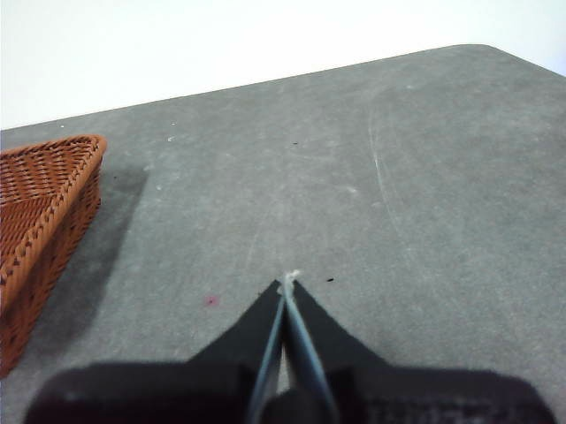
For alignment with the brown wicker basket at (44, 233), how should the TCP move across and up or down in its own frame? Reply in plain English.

You'd move 17.5 cm left and 4.6 cm down.

